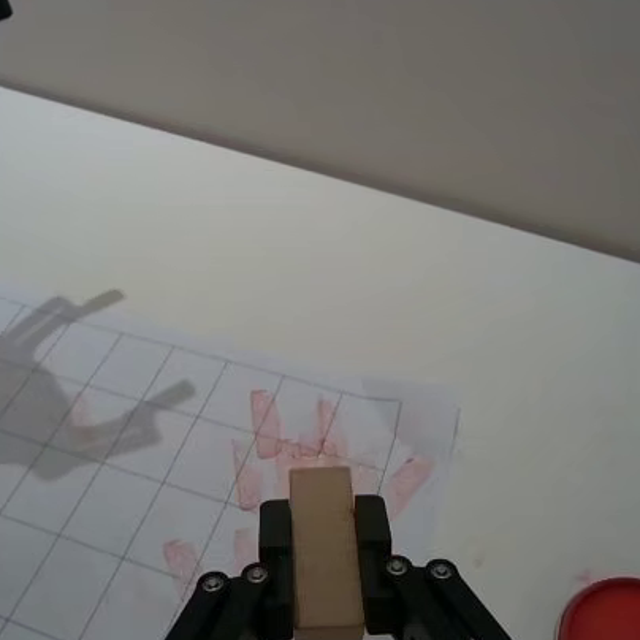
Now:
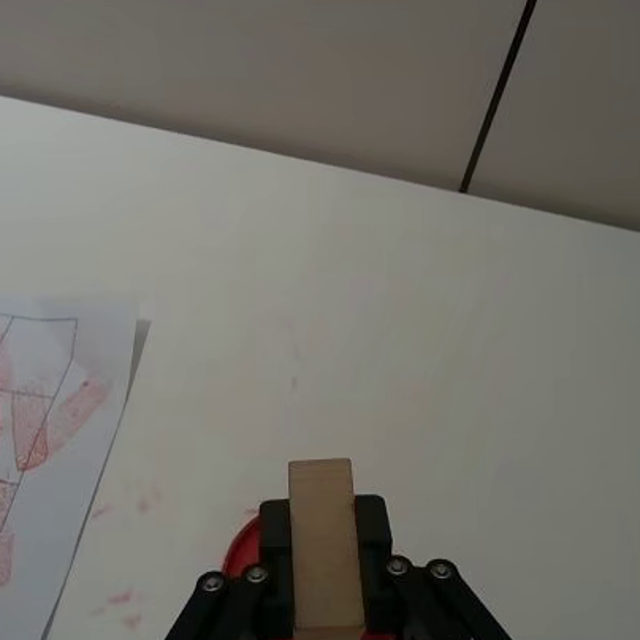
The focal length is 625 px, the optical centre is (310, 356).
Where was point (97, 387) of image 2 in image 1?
[421, 464]
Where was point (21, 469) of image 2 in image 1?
hidden
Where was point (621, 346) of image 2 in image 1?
out of view
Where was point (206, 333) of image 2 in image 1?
[515, 424]
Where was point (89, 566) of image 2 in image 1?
hidden
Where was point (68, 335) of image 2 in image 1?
[393, 413]
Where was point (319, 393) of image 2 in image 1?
[627, 495]
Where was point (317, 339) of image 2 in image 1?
[620, 441]
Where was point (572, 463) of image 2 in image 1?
out of view
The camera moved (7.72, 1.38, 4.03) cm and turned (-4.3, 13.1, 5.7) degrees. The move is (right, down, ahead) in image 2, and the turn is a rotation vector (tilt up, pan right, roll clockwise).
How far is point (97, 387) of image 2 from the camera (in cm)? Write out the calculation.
Same point in image 1: (421, 464)
Lens distortion: small
Without the rotation = (421, 464) rotated by (4.3, -13.1, -5.7) degrees = (284, 411)
Disparity in x = 284 - 97 = 187 px
Pixels from centre = 284 - 310 = -26 px
Depth = (focal length * move right - pixels from centre * move ahead) / disparity = (625 * 7.72 - (-26) * 4.03) / 187 = (4825 - (-104.78)) / 187 = 4929.78 / 187 = 26.4 cm
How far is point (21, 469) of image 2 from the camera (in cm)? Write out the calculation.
Same point in image 1: hidden, so can't triangulate
Estimated depth ≈ 23.7 cm
